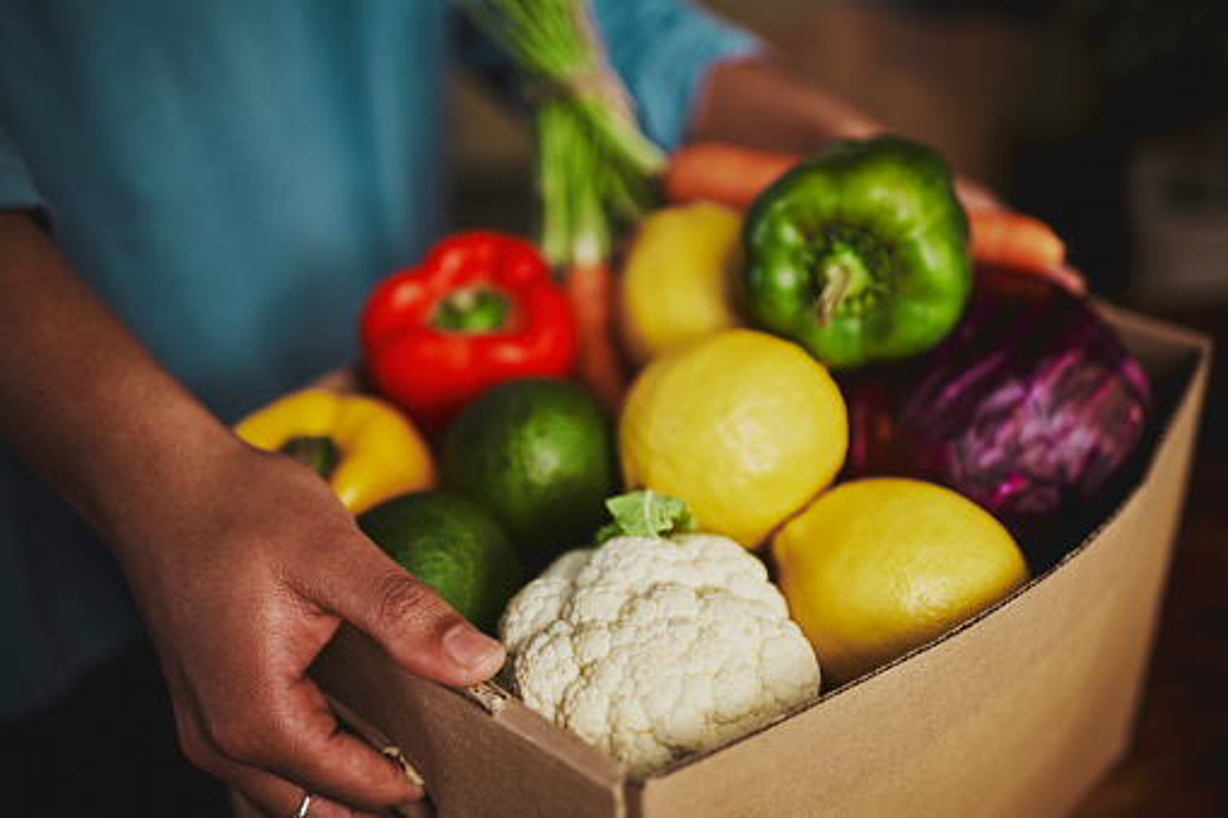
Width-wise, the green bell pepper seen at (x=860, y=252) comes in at 3.3 inches.
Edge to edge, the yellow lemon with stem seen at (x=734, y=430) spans 3.0 inches.
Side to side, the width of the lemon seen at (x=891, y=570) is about 2.9 inches.
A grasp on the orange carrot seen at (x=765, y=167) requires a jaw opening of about 1.3 inches.
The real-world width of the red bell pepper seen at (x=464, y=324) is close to 3.5 inches.
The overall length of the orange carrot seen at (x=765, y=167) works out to 7.5 inches.
